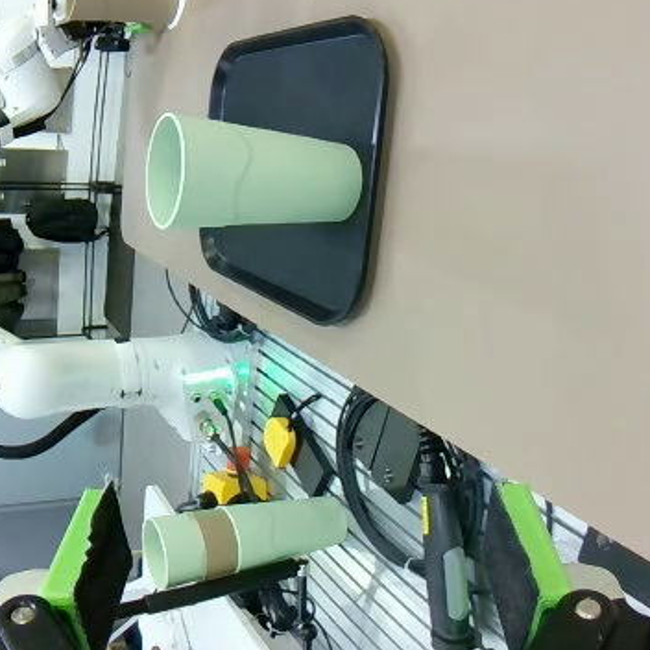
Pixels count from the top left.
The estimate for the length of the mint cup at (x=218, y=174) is 6.8 inches.
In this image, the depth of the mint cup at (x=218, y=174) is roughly 18.0 inches.
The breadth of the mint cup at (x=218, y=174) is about 2.9 inches.
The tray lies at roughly 23.3 inches from the camera.
